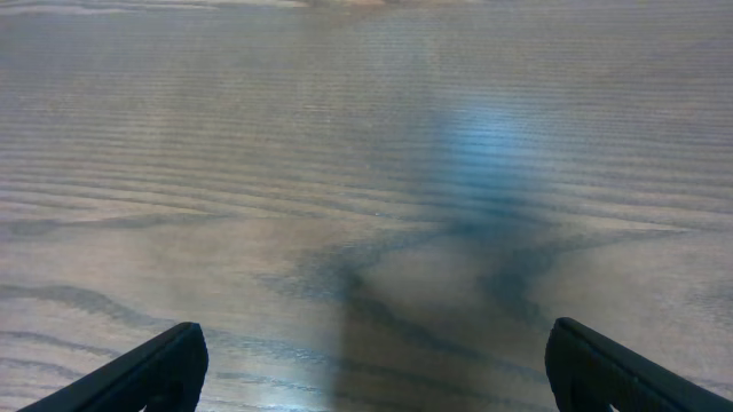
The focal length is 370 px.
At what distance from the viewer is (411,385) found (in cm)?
17.7

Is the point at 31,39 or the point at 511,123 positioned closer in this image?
the point at 511,123

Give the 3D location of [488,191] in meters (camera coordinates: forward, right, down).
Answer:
(0.214, 0.068, -0.009)

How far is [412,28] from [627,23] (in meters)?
0.148

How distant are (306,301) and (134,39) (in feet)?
0.860

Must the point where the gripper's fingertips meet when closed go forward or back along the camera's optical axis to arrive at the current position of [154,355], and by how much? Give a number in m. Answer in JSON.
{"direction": "back", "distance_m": 0.021}

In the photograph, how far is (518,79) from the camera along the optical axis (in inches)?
9.63

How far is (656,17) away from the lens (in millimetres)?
255

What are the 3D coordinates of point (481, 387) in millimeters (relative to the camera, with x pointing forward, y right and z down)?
(174, 53, 85)

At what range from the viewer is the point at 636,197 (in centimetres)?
20.4

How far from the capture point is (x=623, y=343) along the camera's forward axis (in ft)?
0.575

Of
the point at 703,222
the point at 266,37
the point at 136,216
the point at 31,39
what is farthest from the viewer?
the point at 31,39

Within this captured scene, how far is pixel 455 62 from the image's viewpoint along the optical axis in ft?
0.839

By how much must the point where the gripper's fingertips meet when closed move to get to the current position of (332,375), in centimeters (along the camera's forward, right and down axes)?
(8.7, -1.7, 5.0)

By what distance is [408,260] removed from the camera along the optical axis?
0.202 metres

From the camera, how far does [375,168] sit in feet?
0.745

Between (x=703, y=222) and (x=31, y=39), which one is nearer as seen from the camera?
(x=703, y=222)

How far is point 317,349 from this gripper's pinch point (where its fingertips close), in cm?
10.4

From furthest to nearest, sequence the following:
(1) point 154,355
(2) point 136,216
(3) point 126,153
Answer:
(3) point 126,153
(2) point 136,216
(1) point 154,355

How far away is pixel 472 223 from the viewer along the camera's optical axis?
207 mm

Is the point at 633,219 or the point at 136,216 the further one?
the point at 136,216

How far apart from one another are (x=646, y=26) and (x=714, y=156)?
0.105m

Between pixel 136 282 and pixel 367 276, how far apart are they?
0.133m

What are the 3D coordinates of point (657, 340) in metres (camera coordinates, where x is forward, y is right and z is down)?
(0.175, 0.137, 0.064)

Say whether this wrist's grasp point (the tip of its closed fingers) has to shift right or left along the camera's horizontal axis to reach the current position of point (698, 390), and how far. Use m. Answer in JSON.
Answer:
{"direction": "right", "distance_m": 0.054}

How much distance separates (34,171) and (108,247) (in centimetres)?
9.2

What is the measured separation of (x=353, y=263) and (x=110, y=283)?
142mm
